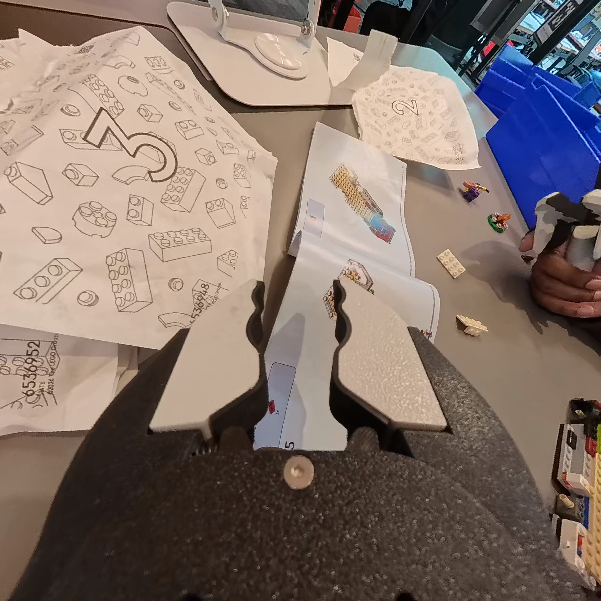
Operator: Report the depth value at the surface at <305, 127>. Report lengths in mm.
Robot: About 300 millimetres.
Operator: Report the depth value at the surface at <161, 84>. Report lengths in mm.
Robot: About 154 millimetres.
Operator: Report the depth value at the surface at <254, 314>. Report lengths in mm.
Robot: About 99 millimetres.
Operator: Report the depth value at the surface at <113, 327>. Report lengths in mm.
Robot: About 115 millimetres.
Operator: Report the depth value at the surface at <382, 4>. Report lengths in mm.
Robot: About 1612 millimetres.
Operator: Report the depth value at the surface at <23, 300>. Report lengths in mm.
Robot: About 96 millimetres.
